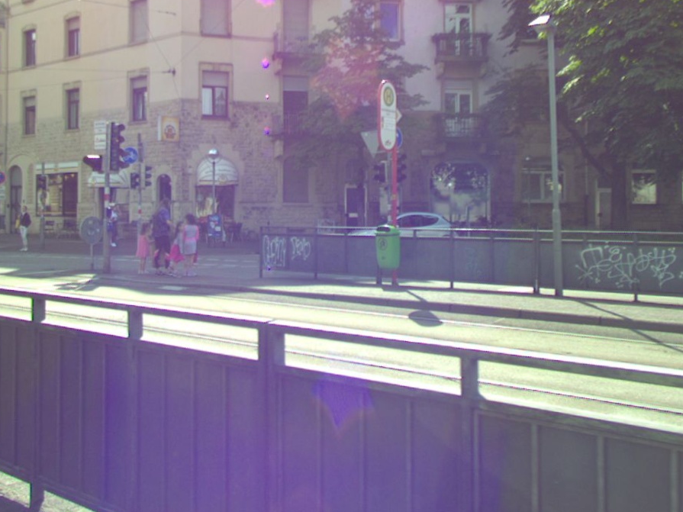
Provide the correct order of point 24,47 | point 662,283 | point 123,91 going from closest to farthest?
point 662,283 < point 123,91 < point 24,47

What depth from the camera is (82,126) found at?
34.9 meters

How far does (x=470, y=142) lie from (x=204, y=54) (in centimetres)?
1238

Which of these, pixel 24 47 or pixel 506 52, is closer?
pixel 506 52

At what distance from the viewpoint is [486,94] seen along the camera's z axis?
30.2 m

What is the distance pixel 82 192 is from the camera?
115 feet

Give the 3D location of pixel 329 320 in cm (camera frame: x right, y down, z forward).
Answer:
(-19, 82, 1022)

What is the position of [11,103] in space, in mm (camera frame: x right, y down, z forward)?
(-17527, -7841, 38416)

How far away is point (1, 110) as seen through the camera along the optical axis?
38777 millimetres

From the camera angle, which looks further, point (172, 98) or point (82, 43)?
point (82, 43)

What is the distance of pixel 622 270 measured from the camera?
37.5ft

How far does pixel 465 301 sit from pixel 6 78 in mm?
35303

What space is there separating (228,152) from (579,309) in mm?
23599

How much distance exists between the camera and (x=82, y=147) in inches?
1378

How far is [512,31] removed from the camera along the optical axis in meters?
31.4

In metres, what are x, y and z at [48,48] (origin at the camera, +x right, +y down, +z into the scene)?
(-14.71, -10.09, 36.35)

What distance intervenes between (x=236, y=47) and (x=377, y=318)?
78.6 ft

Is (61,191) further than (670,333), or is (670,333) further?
(61,191)

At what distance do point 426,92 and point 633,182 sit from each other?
10068 millimetres

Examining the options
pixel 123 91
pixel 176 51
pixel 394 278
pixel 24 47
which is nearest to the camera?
pixel 394 278

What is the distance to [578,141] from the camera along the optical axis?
104 ft

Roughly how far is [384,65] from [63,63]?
53.5ft

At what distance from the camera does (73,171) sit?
35392mm
